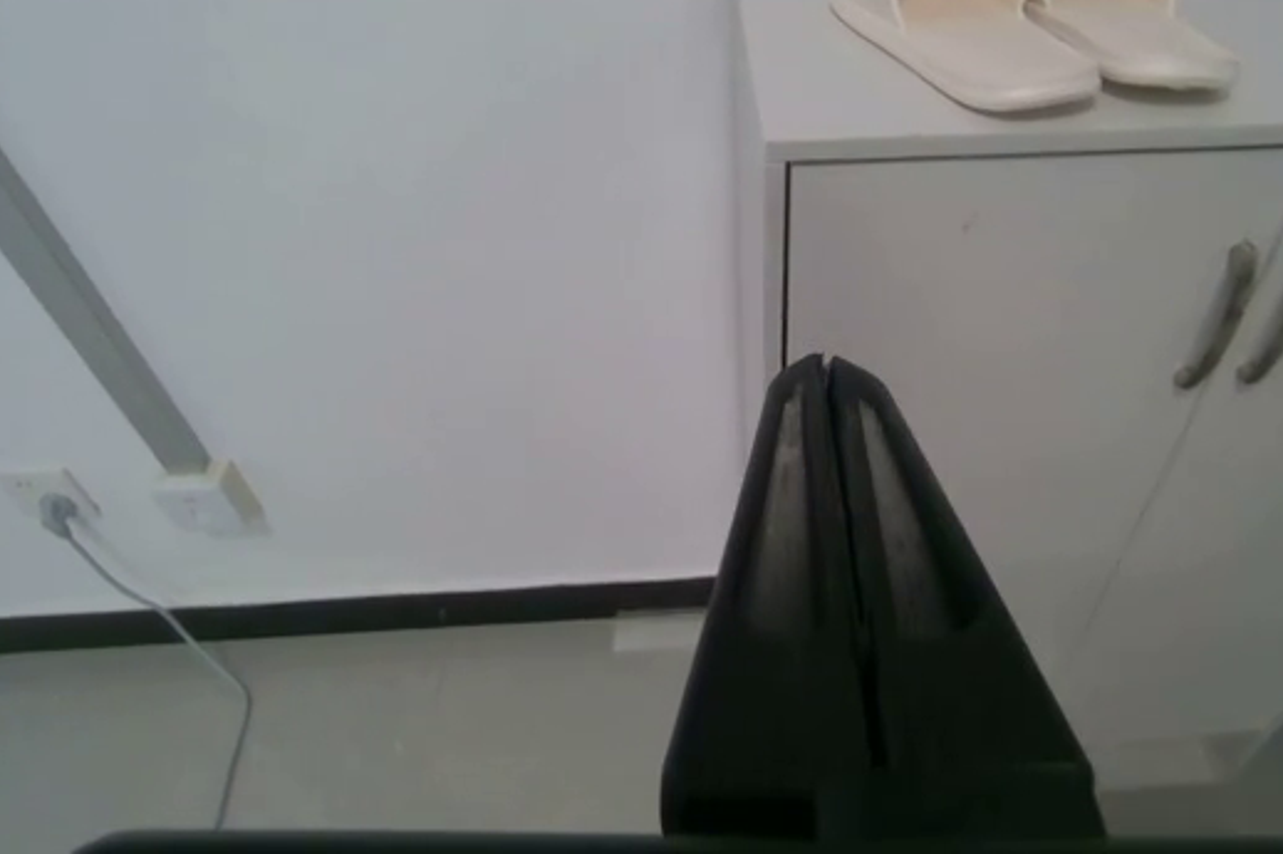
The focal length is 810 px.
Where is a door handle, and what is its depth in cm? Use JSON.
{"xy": [1222, 318], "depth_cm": 39.0}
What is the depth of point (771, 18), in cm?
42.0
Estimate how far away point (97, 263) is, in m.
0.602
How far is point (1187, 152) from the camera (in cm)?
33.3
